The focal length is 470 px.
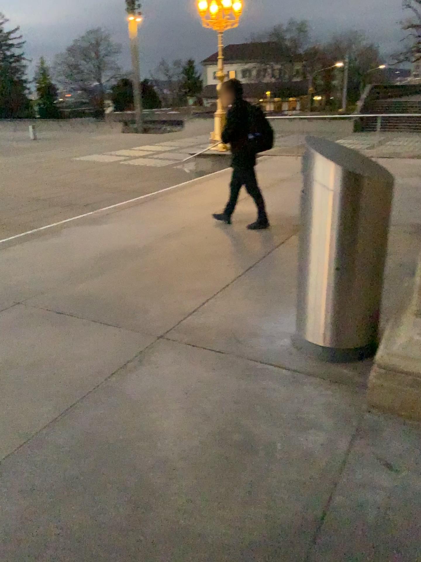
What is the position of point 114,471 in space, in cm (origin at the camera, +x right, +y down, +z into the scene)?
(-42, 86, 203)

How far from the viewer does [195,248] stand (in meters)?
4.90

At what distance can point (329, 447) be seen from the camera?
2.13 m

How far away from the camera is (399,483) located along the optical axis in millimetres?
1929

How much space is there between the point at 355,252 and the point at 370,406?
31.8 inches

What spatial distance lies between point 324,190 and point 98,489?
1.81m

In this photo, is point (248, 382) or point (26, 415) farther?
point (248, 382)

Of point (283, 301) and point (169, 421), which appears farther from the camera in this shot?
point (283, 301)

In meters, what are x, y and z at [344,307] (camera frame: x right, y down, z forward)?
(0.77, 0.19, 2.67)

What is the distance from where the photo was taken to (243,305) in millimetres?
3600

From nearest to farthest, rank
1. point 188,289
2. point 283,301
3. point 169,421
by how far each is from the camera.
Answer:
point 169,421 < point 283,301 < point 188,289

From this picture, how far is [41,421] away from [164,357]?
32.4 inches

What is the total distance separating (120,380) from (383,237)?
167 cm

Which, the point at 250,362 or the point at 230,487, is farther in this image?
the point at 250,362

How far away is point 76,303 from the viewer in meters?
3.76

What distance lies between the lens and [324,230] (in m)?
2.55

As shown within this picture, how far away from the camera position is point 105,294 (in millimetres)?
3900

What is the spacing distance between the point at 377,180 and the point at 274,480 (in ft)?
5.09

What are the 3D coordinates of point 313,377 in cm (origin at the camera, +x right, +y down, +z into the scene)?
(59, 58, 265)

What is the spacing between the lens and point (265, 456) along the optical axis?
6.86 feet

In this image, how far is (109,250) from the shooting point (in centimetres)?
497

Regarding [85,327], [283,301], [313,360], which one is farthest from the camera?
[283,301]

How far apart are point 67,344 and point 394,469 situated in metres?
2.10
